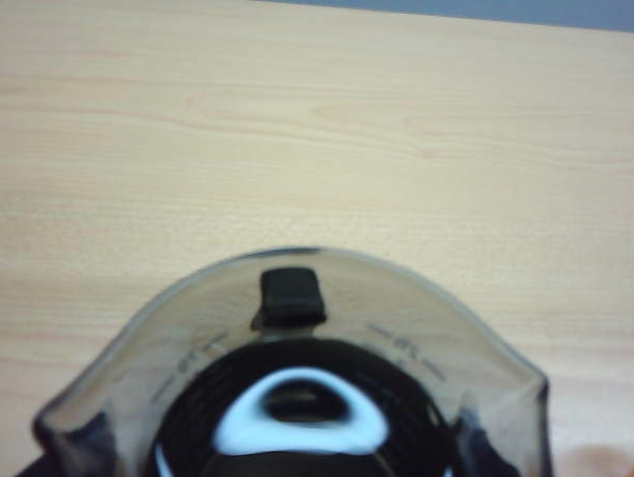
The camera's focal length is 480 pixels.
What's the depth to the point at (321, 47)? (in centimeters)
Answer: Maybe 33.4 centimeters.
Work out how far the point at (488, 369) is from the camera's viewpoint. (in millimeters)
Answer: Around 142 millimeters.
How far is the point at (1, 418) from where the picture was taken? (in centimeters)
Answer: Close to 11.8 centimeters.
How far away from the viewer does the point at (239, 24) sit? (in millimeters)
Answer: 354 millimeters from the camera.
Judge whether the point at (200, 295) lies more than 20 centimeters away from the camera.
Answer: no
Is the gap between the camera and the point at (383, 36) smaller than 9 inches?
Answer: no
